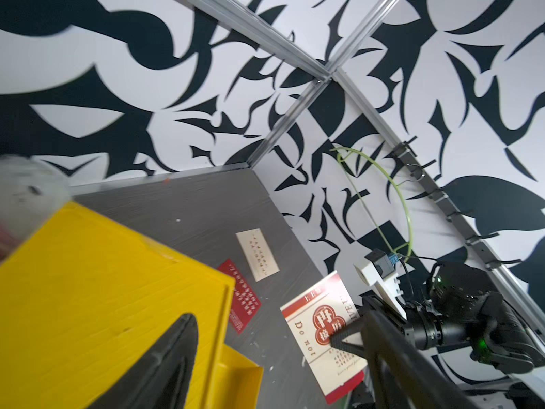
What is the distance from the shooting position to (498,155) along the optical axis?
0.577 m

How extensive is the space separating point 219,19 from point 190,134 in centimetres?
29.3

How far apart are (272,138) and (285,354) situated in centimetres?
67.2

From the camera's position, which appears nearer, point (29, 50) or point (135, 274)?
point (135, 274)

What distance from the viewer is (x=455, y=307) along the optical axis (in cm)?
30.3

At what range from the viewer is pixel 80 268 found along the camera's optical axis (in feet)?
0.700

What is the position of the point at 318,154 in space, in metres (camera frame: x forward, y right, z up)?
(0.831, 0.172, 0.174)

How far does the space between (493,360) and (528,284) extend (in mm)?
479

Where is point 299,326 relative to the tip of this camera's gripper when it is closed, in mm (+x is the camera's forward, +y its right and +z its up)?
(243, 39, -119)

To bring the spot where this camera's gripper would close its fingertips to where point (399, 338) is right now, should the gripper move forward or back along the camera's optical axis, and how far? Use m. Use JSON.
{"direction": "back", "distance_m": 0.022}

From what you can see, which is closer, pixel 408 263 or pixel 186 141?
pixel 186 141

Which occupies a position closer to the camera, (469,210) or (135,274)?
(135,274)

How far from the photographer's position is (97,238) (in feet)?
0.768

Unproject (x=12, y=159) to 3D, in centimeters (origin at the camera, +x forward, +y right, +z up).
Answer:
(34.1, -38.3, 6.2)

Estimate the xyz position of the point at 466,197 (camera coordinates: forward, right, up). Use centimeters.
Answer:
(63.1, 54.3, 1.9)

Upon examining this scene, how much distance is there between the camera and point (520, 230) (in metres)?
0.586

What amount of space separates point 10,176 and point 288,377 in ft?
2.019

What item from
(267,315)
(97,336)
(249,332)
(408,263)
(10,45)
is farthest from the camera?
(408,263)

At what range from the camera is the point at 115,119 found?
421 mm

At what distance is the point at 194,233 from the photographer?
588 mm

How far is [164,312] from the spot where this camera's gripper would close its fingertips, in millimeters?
192

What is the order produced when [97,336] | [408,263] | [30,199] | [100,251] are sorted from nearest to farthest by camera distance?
[97,336] → [100,251] → [30,199] → [408,263]

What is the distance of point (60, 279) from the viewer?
0.199m

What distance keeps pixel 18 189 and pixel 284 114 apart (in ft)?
2.343

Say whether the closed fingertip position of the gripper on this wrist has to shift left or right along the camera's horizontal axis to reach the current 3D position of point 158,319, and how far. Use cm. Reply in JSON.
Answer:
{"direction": "left", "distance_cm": 11.6}

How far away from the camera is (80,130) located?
0.394 meters

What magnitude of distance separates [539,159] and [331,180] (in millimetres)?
519
